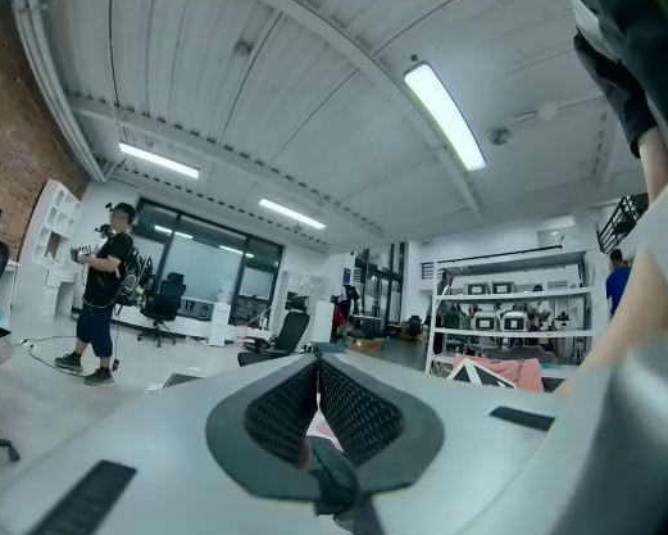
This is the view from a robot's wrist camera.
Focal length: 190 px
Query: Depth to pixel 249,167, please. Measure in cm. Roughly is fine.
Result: Looks like 232 cm.
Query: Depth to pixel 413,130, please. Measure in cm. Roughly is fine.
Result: Looks like 168 cm.
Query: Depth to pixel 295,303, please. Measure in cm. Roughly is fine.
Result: Looks like 229 cm.
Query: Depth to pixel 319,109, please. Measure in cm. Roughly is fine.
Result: Looks like 158 cm.
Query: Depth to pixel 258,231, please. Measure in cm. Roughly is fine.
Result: Looks like 437 cm.
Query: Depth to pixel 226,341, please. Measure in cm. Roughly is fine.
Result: Looks like 364 cm.
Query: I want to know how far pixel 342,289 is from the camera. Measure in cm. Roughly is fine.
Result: I'd say 585 cm.
